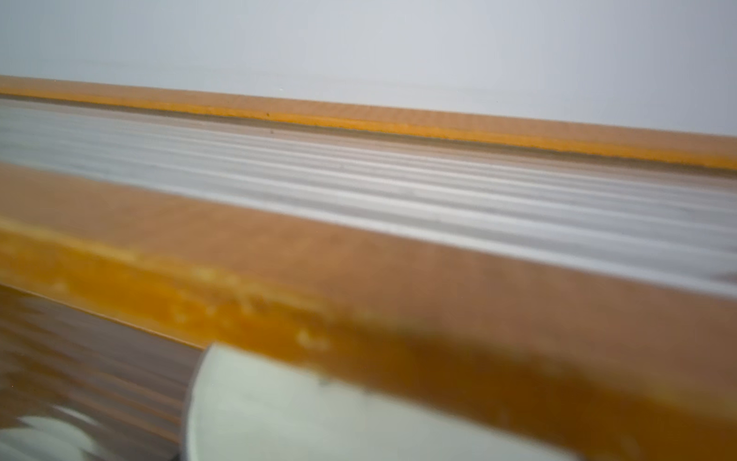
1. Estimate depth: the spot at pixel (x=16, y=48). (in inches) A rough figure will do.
Approximately 17in.
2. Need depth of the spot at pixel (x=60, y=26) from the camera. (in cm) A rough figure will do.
Approximately 38cm.
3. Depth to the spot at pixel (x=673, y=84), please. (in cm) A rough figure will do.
It's roughly 22cm from the lens.
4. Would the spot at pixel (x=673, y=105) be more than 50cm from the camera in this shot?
No.
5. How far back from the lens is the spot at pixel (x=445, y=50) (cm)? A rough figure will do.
The spot at pixel (x=445, y=50) sits about 26cm away.
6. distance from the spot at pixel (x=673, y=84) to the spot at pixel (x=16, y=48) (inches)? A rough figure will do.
It's about 28in.
